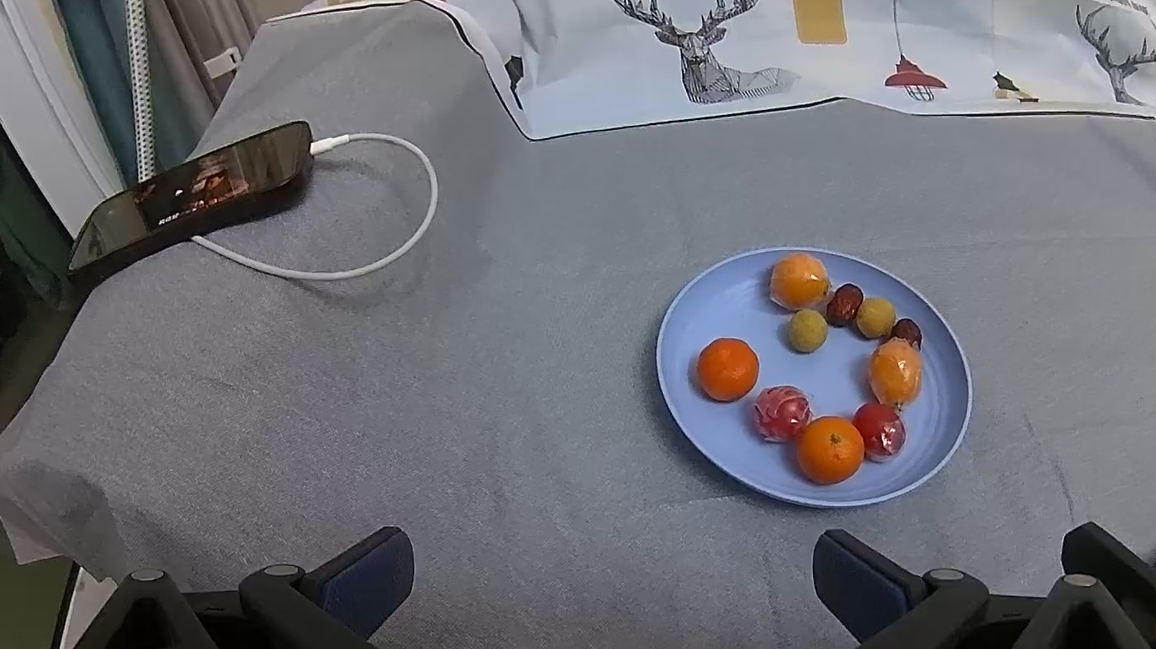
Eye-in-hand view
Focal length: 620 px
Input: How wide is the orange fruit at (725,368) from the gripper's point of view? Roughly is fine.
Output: 4 centimetres
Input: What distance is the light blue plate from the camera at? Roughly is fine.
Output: 41 centimetres
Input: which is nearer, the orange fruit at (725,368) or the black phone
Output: The black phone
